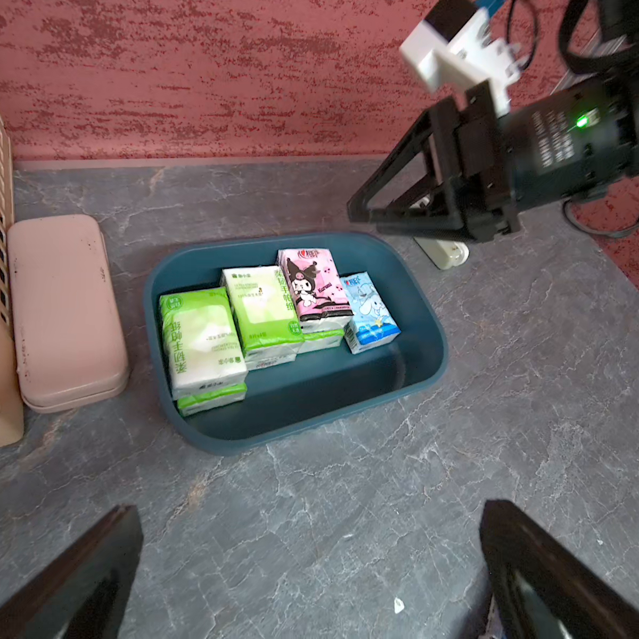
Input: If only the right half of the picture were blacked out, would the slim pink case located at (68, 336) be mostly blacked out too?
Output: No.
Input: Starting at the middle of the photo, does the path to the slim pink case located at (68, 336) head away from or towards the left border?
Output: Towards.
